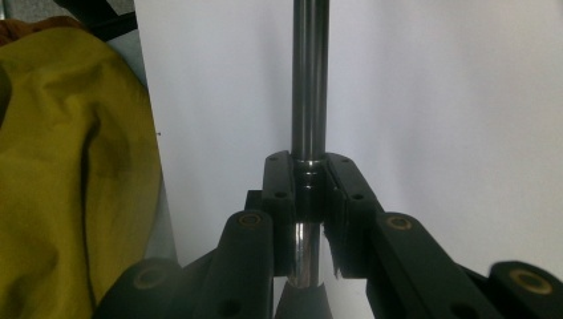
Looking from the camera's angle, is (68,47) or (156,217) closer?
(156,217)

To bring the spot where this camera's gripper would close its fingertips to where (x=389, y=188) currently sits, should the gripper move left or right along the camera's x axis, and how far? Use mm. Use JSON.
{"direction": "right", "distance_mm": 53}

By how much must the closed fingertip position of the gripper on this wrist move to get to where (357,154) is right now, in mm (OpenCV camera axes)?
(36, -9, 56)

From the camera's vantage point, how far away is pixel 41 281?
0.221 meters

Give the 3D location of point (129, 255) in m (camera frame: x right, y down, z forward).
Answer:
(-0.121, 0.078, 0.230)

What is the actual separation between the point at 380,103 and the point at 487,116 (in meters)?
0.059

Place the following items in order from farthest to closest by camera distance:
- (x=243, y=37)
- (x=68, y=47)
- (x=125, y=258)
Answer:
(x=68, y=47), (x=125, y=258), (x=243, y=37)

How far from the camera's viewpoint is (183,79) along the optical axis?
186 millimetres

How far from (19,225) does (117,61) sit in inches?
6.10

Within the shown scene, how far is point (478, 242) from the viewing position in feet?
0.514

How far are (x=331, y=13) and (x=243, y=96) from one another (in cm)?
7.3

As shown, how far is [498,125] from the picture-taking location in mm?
158

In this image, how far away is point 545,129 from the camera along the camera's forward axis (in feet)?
0.508

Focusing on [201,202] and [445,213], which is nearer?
[445,213]

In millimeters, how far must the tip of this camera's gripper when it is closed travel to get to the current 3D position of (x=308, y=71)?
43

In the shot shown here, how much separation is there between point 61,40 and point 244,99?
0.262 m

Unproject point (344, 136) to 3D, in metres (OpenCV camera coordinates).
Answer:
(0.037, -0.013, 0.170)

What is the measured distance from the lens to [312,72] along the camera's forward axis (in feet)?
0.275

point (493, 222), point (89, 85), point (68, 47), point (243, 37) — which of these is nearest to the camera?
point (493, 222)

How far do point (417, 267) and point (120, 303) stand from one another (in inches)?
2.10

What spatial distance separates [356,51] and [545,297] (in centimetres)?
15.1

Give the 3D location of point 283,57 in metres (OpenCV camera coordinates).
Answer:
(0.002, -0.062, 0.177)

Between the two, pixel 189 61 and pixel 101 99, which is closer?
pixel 189 61

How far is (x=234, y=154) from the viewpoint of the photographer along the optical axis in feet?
0.586

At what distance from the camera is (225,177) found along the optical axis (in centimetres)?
17.9

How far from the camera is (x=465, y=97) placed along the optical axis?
0.530 feet

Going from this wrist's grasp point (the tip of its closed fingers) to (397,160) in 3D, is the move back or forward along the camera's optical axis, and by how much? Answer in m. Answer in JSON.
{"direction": "forward", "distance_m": 0.053}
